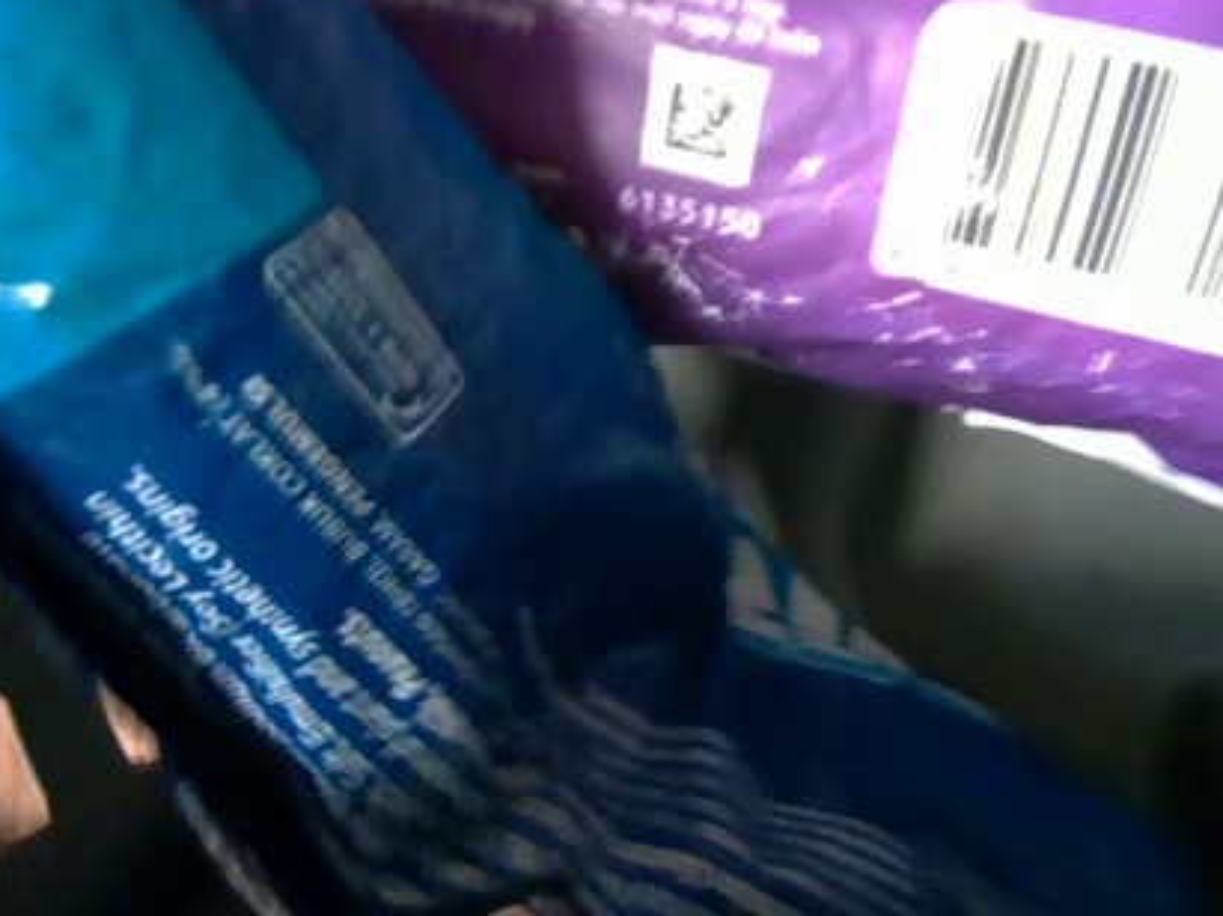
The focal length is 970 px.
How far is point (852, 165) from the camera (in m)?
0.069
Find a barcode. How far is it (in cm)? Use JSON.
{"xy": [1150, 185], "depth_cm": 6.5}
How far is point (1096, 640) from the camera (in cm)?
12.6
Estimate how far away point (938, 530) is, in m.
0.128
